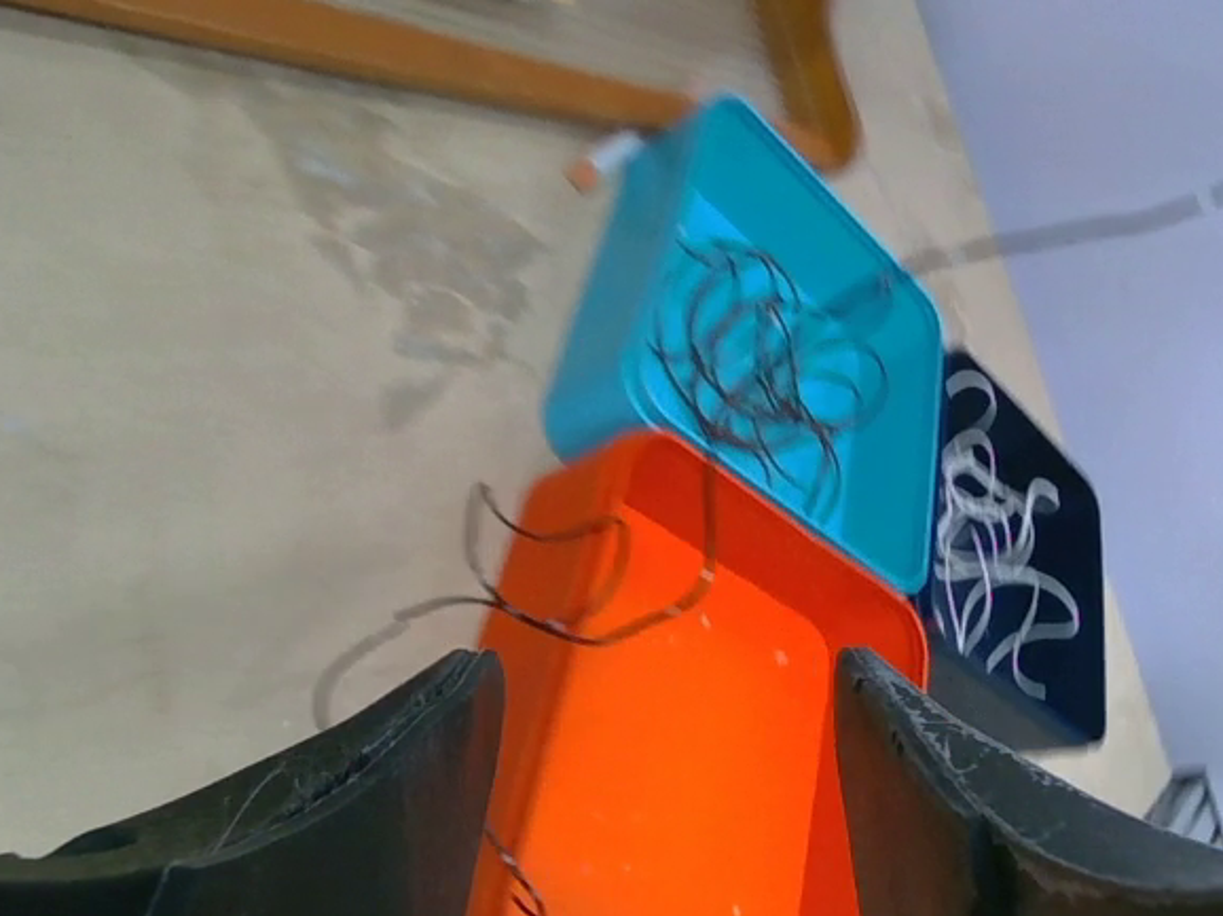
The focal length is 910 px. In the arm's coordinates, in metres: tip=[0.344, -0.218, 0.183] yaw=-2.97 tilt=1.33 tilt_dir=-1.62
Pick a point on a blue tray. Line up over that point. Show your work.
Blue tray: pixel (720, 189)
Going straight down, the gripper lands at: (286, 776)
Gap right in the picture ≈ 0.151 m
Gap up in the picture ≈ 0.304 m
Picture right, in the arm's axes = (cos(yaw), sin(yaw)) = (cos(-2.97), sin(-2.97)) = (-0.985, -0.171)
Picture up, in the arm's axes = (-sin(yaw), cos(yaw)) = (0.171, -0.985)
Move = gap right × picture right + gap up × picture up = 0.151 × (-0.985, -0.171) + 0.304 × (0.171, -0.985) = (-0.097, -0.325) m
New position = tip + move = (0.344, -0.218) + (-0.097, -0.325) = (0.247, -0.543) m
Distance to move = √((-0.097)² + (-0.325)²) = 0.339 m
Lined up before the move (within 0.02 m)? 0.339 ≥ 0.02, so no
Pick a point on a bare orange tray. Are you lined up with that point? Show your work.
Bare orange tray: pixel (532, 79)
Going straight down, the gripper lands at: (286, 776)
Gap right in the picture ≈ 0.033 m
Gap up in the picture ≈ 0.277 m
Picture right, in the arm's axes = (cos(yaw), sin(yaw)) = (cos(-2.97), sin(-2.97)) = (-0.985, -0.171)
Picture up, in the arm's axes = (-sin(yaw), cos(yaw)) = (0.171, -0.985)
Move = gap right × picture right + gap up × picture up = 0.033 × (-0.985, -0.171) + 0.277 × (0.171, -0.985) = (0.015, -0.278) m
New position = tip + move = (0.344, -0.218) + (0.015, -0.278) = (0.359, -0.496) m
Distance to move = √(0.015² + (-0.278)²) = 0.278 m
Lined up (within 0.02 m)? 0.278 ≥ 0.02, so no
